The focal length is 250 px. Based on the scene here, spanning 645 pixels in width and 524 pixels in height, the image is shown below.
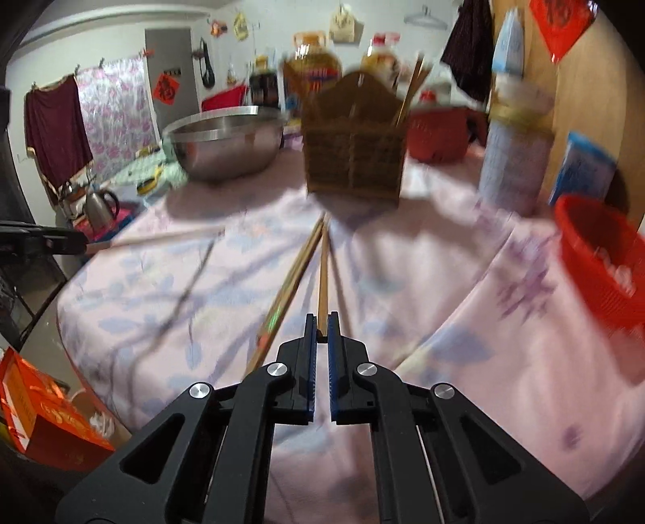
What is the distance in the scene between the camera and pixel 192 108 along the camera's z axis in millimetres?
2407

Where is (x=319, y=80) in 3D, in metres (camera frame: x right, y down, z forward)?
(-0.009, -0.467, 0.531)

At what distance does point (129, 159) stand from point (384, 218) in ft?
8.575

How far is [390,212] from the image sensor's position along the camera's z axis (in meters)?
0.334

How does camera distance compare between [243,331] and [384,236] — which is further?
[384,236]

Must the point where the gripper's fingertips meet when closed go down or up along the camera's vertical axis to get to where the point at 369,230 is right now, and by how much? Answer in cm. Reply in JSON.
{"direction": "up", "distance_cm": 7.0}

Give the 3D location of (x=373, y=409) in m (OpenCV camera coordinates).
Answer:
(0.015, 0.046, 0.065)

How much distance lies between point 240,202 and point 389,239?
23.8cm

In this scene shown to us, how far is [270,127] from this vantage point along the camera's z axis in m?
0.388

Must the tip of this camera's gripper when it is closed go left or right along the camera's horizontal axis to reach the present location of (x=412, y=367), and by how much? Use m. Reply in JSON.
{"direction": "right", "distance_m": 0.067}

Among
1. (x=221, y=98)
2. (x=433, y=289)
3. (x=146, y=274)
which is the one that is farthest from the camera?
(x=221, y=98)

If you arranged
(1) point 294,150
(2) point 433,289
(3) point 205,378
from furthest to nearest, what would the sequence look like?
(1) point 294,150 > (2) point 433,289 > (3) point 205,378

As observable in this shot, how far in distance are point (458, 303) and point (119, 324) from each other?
1.134 feet

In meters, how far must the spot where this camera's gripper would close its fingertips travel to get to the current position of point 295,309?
0.091

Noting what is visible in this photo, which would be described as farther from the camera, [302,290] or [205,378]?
[302,290]

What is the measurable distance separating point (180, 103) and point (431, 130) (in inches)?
121.68

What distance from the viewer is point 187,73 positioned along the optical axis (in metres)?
2.091

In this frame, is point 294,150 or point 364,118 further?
point 294,150

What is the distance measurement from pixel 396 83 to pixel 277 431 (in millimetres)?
704

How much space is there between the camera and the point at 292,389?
0.239 feet

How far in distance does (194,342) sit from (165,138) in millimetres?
389

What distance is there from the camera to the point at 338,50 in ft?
6.139

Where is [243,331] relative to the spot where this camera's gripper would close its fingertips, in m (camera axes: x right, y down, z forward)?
(-0.069, 0.027, 0.069)

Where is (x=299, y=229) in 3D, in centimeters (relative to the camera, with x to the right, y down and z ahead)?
(-2.9, -3.6, 31.0)

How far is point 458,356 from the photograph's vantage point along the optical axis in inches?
6.61

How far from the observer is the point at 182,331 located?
0.639 feet

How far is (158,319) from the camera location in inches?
8.02
